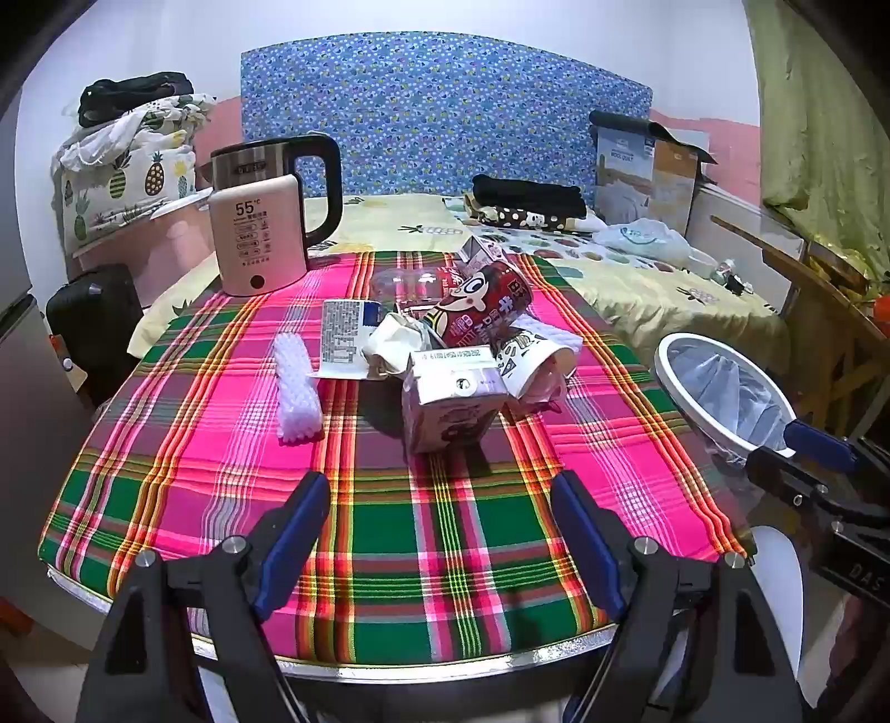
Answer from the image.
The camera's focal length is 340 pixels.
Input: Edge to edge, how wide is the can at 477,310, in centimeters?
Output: About 4.7 centimeters across.
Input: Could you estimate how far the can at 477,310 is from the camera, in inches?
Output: Close to 9.7 inches.
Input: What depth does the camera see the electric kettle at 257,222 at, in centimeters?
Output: The depth is 36.0 centimeters.
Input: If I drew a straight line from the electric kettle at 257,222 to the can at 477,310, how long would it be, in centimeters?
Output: About 32.3 centimeters apart.
